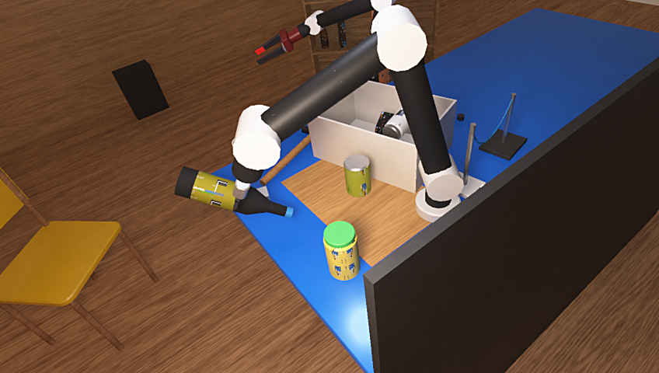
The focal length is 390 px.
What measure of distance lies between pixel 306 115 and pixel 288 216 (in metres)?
0.370

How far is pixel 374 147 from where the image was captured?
3.677 feet

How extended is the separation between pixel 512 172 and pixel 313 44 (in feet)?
7.299

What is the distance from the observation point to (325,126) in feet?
3.916

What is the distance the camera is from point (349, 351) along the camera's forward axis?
829 millimetres

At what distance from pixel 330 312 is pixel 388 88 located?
752mm

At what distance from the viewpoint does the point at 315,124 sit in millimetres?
1216

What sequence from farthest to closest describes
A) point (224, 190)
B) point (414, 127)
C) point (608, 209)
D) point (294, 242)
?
point (608, 209) > point (294, 242) > point (224, 190) > point (414, 127)

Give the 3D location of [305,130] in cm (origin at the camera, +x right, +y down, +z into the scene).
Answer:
(-8.9, -20.3, 141.8)

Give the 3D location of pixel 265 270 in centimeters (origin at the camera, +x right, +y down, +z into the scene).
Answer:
(-34.8, 45.4, 210.9)

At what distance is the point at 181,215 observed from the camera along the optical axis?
2509mm

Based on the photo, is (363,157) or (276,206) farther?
(363,157)

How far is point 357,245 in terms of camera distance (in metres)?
0.896

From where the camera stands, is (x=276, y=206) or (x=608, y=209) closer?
(x=276, y=206)

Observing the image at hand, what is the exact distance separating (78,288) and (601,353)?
85.28 inches

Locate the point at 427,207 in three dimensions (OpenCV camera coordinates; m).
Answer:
(0.264, 0.057, 1.043)

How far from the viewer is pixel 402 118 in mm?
1173

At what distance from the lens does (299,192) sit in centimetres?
120.2

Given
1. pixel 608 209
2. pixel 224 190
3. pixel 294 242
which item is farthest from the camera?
pixel 608 209

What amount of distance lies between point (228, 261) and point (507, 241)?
68.61 inches

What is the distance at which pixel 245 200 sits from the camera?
992 mm

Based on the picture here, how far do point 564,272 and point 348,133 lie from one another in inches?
33.12

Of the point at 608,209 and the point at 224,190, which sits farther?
the point at 608,209
